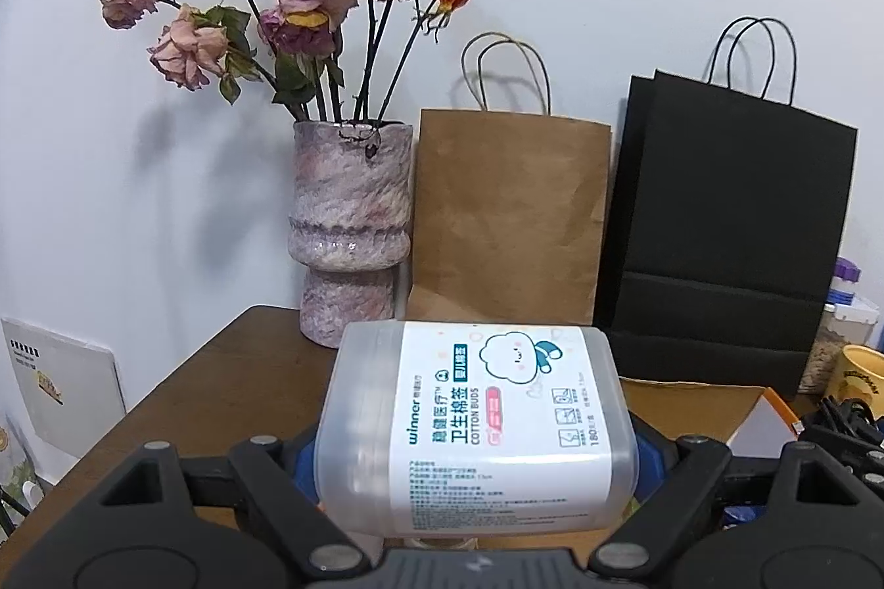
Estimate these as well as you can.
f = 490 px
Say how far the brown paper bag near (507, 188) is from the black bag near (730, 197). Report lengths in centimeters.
22.8 cm
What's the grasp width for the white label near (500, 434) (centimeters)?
5.3 cm
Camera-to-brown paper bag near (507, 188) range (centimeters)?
49.7 cm
